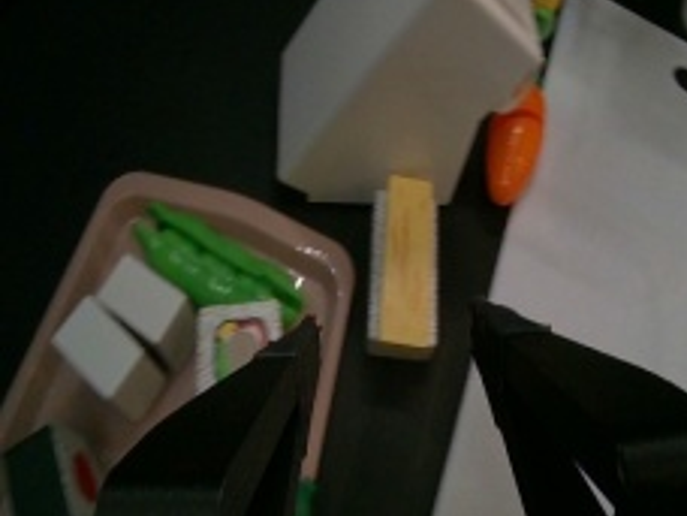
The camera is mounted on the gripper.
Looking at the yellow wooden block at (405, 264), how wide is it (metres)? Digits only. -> 0.035
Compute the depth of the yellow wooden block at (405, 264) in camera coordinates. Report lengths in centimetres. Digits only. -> 26.4
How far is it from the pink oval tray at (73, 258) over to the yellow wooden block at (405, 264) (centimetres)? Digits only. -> 18.1
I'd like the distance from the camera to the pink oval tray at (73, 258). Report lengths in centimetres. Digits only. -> 25.4
